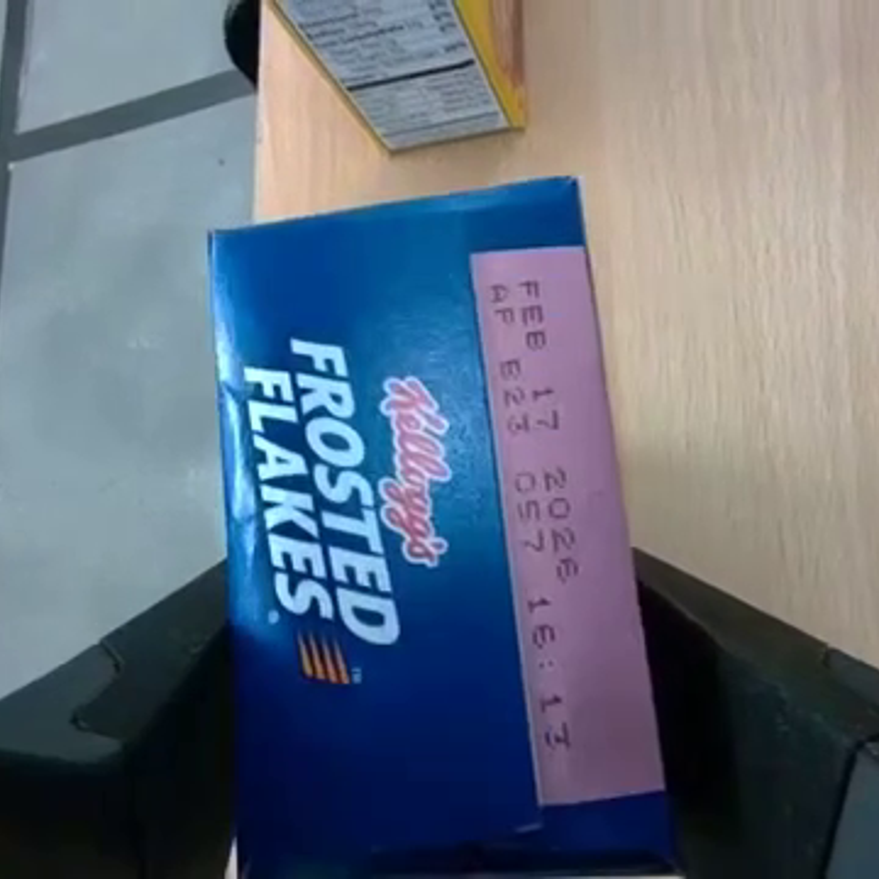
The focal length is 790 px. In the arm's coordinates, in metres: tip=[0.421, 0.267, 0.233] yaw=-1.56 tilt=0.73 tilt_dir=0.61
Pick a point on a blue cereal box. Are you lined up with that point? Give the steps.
Blue cereal box: pixel (450, 733)
Where the gripper would land, going straight down: (449, 583)
Gap right in the picture ≈ 0.011 m
Gap up in the picture ≈ -0.016 m
Picture right, in the arm's axes = (cos(yaw), sin(yaw)) = (cos(-1.56), sin(-1.56)) = (0.011, -1.000)
Picture up, in the arm's axes = (-sin(yaw), cos(yaw)) = (1.000, 0.011)
Move = gap right × picture right + gap up × picture up = 0.011 × (0.011, -1.000) + (-0.016) × (1.000, 0.011) = (-0.016, -0.011) m
New position = tip + move = (0.421, 0.267) + (-0.016, -0.011) = (0.405, 0.256) m
Length of the move = √((-0.016)² + (-0.011)²) = 0.019 m
Lined up (within 0.02 m)? 0.019 < 0.02, so yes
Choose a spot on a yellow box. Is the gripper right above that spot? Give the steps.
Yellow box: pixel (416, 57)
Where the gripper would land, going straight down: (449, 583)
Gap right in the picture ≈ -0.023 m
Gap up in the picture ≈ 0.127 m
Picture right, in the arm's axes = (cos(yaw), sin(yaw)) = (cos(-1.56), sin(-1.56)) = (0.011, -1.000)
Picture up, in the arm's axes = (-sin(yaw), cos(yaw)) = (1.000, 0.011)
Move = gap right × picture right + gap up × picture up = -0.023 × (0.011, -1.000) + 0.127 × (1.000, 0.011) = (0.127, 0.024) m
New position = tip + move = (0.421, 0.267) + (0.127, 0.024) = (0.548, 0.291) m
Length of the move = √(0.127² + 0.024²) = 0.129 m
Lined up (within 0.02 m)? 0.129 ≥ 0.02, so no
